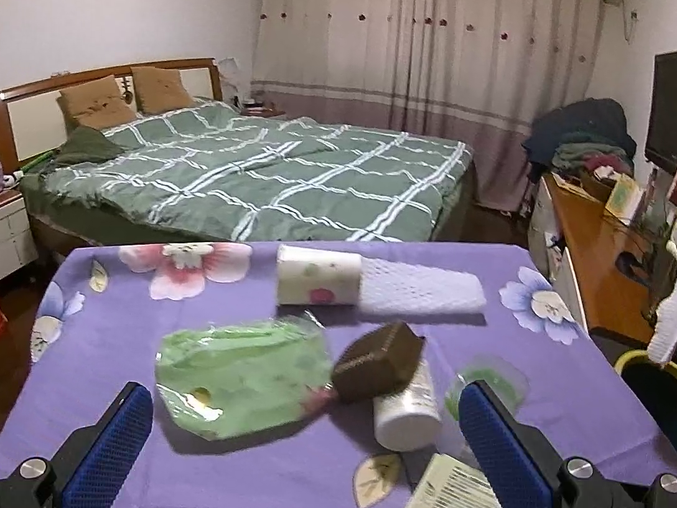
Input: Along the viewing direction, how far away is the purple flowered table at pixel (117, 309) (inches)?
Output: The camera is 15.3 in from the purple flowered table at pixel (117, 309).
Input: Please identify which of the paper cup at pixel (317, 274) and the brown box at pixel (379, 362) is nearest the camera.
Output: The brown box sits closer.
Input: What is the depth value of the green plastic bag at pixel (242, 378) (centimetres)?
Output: 28.5 cm from the camera.
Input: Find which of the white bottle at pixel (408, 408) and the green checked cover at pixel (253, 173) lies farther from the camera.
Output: That's the green checked cover.
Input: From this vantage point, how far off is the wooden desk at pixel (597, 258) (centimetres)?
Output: The wooden desk at pixel (597, 258) sits about 95.4 cm away.
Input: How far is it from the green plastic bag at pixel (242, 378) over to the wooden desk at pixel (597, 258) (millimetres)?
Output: Best guess: 1211 mm.
